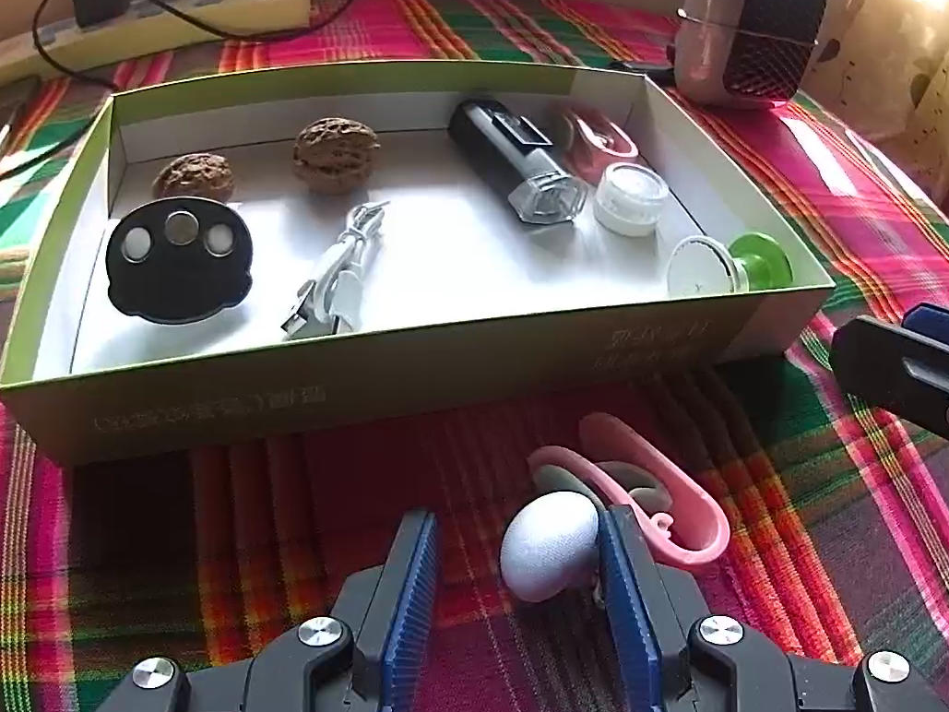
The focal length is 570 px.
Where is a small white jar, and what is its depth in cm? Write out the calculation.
Pixel: (633, 199)
Endpoints: (596, 188), (663, 210)
Size in pixels = sqrt((663 - 596)^2 + (210 - 188)^2) = 71 px
Actual size: about 2.7 cm
Depth = focal length * actual size / size in pixels = 570 * 2.7 / 71 = 21.7 cm
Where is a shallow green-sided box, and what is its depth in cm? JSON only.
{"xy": [370, 388], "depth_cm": 13.0}
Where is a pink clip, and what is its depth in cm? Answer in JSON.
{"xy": [596, 135], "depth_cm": 23.0}
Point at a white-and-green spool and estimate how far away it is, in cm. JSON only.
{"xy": [729, 264], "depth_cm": 16.0}
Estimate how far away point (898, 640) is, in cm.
12.9
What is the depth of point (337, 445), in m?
0.137
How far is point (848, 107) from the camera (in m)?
0.624
